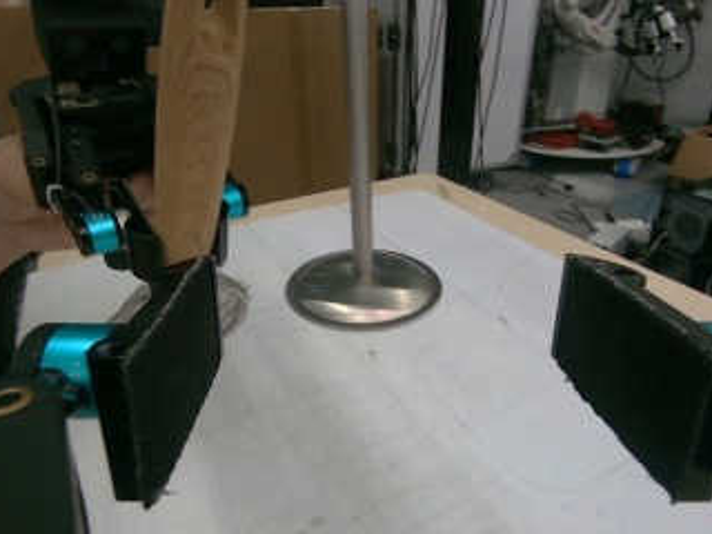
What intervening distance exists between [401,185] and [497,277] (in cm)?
34.6

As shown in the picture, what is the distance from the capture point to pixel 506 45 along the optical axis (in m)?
2.41

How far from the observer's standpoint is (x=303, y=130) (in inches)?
76.65

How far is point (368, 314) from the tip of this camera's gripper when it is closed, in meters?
0.31

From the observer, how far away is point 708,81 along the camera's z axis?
9.562ft

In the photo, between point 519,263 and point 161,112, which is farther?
point 519,263

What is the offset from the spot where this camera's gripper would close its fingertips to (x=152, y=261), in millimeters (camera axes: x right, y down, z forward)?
(-77, -10, 55)

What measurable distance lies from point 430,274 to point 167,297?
0.41m

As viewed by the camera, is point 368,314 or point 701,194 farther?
point 701,194

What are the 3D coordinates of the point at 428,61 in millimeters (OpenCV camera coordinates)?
(237, -680, 1604)

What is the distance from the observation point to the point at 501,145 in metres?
2.64

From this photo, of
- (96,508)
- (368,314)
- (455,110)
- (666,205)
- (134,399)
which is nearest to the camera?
(134,399)

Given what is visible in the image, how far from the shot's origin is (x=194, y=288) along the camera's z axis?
8.8 centimetres

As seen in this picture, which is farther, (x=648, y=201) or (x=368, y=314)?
(x=648, y=201)

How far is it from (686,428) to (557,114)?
3319 mm

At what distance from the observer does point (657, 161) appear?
2938 mm

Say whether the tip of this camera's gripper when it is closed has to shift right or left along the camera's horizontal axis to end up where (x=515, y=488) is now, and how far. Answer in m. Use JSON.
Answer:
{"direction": "right", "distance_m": 0.084}

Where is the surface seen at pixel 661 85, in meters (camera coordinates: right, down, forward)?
(1.935, -1.150, 3.120)

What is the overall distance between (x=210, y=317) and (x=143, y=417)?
0.098 ft

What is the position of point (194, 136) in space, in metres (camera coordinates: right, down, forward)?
(-0.045, -0.036, 0.133)

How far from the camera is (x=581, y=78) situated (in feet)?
9.25

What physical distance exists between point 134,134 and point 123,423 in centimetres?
20.2

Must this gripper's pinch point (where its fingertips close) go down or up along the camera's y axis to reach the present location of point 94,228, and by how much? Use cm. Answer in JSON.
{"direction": "up", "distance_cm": 2.3}

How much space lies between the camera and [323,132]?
6.557ft

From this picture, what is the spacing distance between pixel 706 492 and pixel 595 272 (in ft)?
0.12

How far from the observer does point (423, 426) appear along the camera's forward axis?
0.31m

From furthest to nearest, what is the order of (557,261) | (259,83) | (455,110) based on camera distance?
(259,83) > (455,110) > (557,261)
